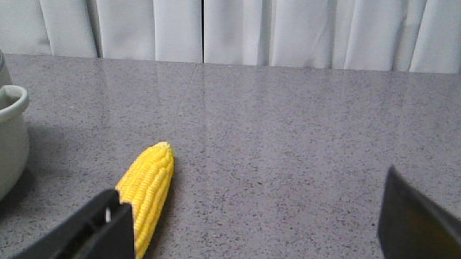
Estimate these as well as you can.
Q1. gripper has to go right for the corn?
1: Yes
2: No
A1. 2: No

Q2. By how much should the gripper move forward to bring its tips level with the corn?
1: 248 mm
2: 882 mm
3: 468 mm
A2. 1: 248 mm

